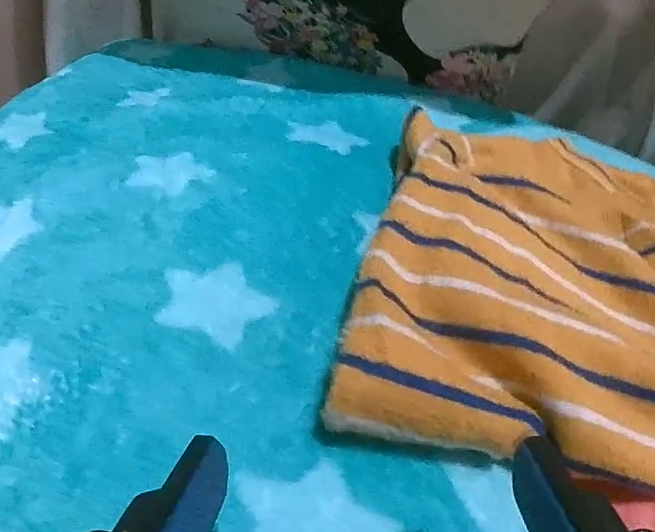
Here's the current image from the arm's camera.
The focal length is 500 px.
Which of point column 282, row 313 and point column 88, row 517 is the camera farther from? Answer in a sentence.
Of point column 282, row 313 and point column 88, row 517, the one sitting further away is point column 282, row 313.
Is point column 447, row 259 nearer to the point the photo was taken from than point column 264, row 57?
Yes
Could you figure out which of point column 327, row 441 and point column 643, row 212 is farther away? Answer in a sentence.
Of point column 327, row 441 and point column 643, row 212, the one sitting further away is point column 643, row 212.
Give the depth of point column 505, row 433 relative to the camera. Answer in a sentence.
Point column 505, row 433 lies at roughly 17.1 cm from the camera.
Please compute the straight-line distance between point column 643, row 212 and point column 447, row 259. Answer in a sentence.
Taking depth into account, point column 643, row 212 and point column 447, row 259 are 17.2 cm apart.
